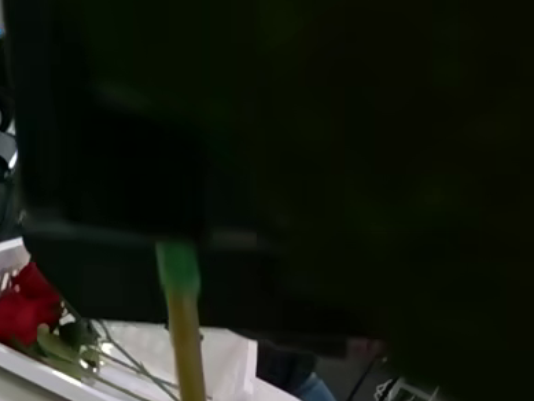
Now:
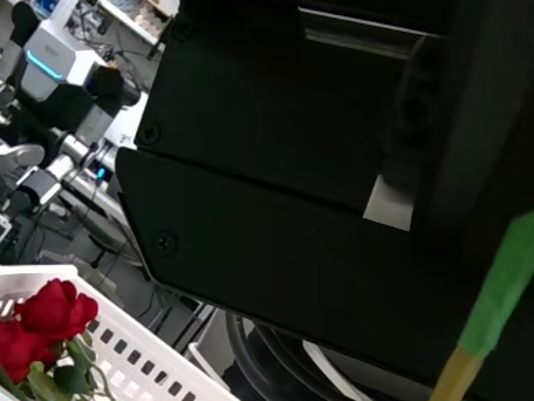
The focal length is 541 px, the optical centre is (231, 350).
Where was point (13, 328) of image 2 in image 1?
[15, 299]
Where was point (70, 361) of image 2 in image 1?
[71, 318]
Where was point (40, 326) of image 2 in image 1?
[37, 292]
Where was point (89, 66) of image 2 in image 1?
hidden
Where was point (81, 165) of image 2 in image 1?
hidden
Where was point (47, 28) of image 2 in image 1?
out of view
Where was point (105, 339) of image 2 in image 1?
hidden
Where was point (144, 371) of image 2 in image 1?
hidden
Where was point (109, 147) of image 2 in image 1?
hidden
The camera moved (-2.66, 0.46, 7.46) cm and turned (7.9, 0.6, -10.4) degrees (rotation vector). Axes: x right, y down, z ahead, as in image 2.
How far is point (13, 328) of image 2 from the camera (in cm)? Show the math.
In image 1: (15, 299)
Lens distortion: small
With the camera's turn undone = (15, 299) rotated by (-7.9, -0.6, 10.4) degrees = (16, 335)
Parallax in y = 335 - 328 = 7 px, too small to triangulate
Depth ≈ 58.0 cm
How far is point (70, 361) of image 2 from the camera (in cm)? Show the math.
In image 1: (71, 318)
Lens distortion: small
With the camera's turn undone = (71, 318) rotated by (-7.9, -0.6, 10.4) degrees = (67, 363)
Parallax in x = 67 - 70 = -3 px, too small to triangulate
Depth ≈ 67.9 cm
